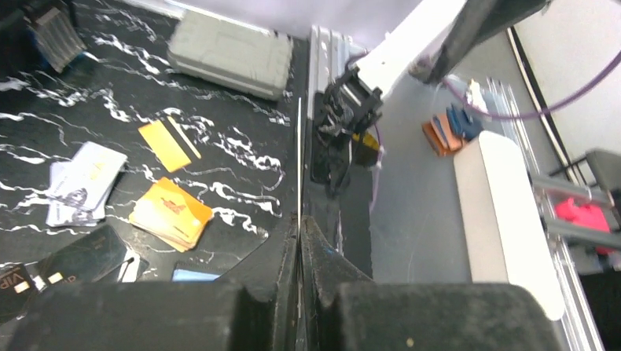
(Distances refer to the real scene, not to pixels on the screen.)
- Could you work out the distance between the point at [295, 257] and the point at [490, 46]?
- Estimated: 331.0 centimeters.
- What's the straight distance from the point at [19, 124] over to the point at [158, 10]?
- That's roughly 32.1 centimeters.
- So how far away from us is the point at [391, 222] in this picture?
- It's about 58.6 centimeters away.
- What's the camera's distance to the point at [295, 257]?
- It's about 9.3 centimeters away.
